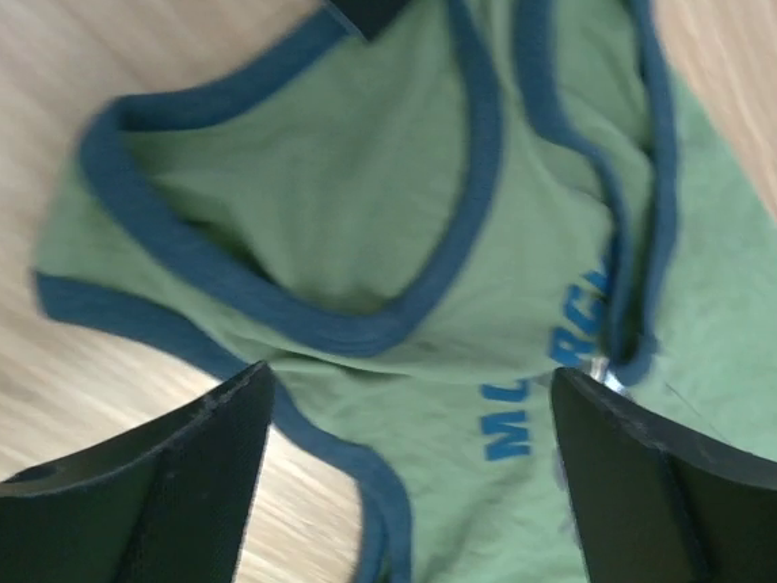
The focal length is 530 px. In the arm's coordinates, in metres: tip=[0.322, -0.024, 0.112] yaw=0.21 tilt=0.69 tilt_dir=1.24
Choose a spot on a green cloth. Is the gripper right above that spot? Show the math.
Green cloth: pixel (320, 170)
Spot straight below the gripper: (330, 291)
Error right in the image ≈ -0.002 m
Error up in the image ≈ 0.053 m
Image right, in the arm's axes = (cos(yaw), sin(yaw)) = (cos(0.21), sin(0.21)) = (0.978, 0.208)
Image up, in the arm's axes = (-sin(yaw), cos(yaw)) = (-0.208, 0.978)
Move = error right × image right + error up × image up = -0.002 × (0.978, 0.208) + 0.053 × (-0.208, 0.978) = (-0.013, 0.051) m
Goal = tip + move = (0.322, -0.024) + (-0.013, 0.051) = (0.309, 0.027) m
Length of the move = √((-0.013)² + 0.051²) = 0.053 m
Lined up (within 0.02 m)? 0.053 ≥ 0.02, so no
